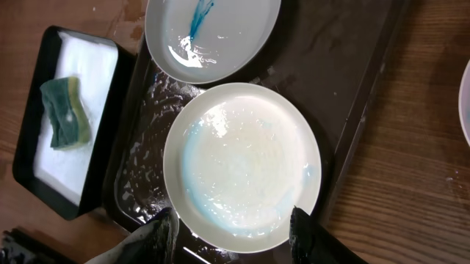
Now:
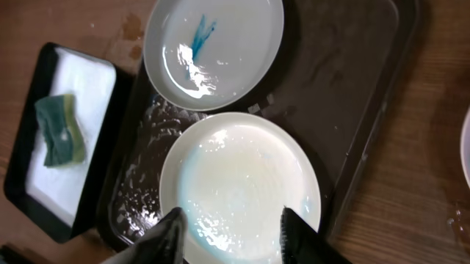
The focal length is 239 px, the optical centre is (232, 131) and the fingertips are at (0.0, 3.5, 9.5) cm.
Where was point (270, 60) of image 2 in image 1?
[268, 30]
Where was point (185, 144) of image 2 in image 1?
[187, 118]
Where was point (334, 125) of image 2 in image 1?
[333, 91]
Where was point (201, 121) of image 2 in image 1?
[202, 93]
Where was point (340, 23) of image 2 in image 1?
out of view
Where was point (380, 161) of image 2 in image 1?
[379, 124]
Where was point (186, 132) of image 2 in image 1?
[188, 105]
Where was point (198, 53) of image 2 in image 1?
[198, 28]
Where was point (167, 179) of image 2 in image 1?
[170, 155]
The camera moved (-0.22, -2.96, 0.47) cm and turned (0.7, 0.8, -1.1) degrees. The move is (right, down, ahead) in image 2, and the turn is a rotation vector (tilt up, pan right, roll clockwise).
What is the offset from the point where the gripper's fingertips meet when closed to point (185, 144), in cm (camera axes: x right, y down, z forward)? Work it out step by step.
Same point in image 1: (187, 118)
Lens distortion: small
Without the rotation = (187, 118) rotated by (-0.7, -0.8, 1.1) degrees = (184, 120)
Parallax in y = 120 - 144 = -24 px
Pixels from centre = 120 - 131 = -11 px
Depth = (focal length * move down - pixels from centre * move ahead) / parallax = (239 * (-2.96) - (-11) * 0.47) / (-24) = (-707.44 - (-5.17)) / (-24) = -702.27 / (-24) = 29.3 cm
Right of the camera = (x - centre x) * depth / focal length = (185 - 232) * 29.3 / 239 = -5.8 cm
Down from the camera = (y - centre y) * depth / focal length = (144 - 131) * 29.3 / 239 = 1.6 cm
Offset = (right, down, depth) - fingertips = (-5.8, 1.6, 29.3) - (0.0, 3.5, 9.5) = (-5.8, -1.9, 19.8) cm
Between the fingers? no
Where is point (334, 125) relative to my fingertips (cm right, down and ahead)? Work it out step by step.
Same point in image 1: (333, 91)
Lens distortion: small
Without the rotation = (333, 91) rotated by (-0.7, -0.8, 1.1) degrees = (330, 96)
Parallax in y = 96 - 125 = -29 px
Pixels from centre = 96 - 131 = -35 px
Depth = (focal length * move down - pixels from centre * move ahead) / parallax = (239 * (-2.96) - (-35) * 0.47) / (-29) = (-707.44 - (-16.45)) / (-29) = -690.99 / (-29) = 23.8 cm
Right of the camera = (x - centre x) * depth / focal length = (334 - 232) * 23.8 / 239 = 10.2 cm
Down from the camera = (y - centre y) * depth / focal length = (125 - 131) * 23.8 / 239 = -0.6 cm
Offset = (right, down, depth) - fingertips = (10.2, -0.6, 23.8) - (0.0, 3.5, 9.5) = (10.2, -4.1, 14.3) cm
Between the fingers? no
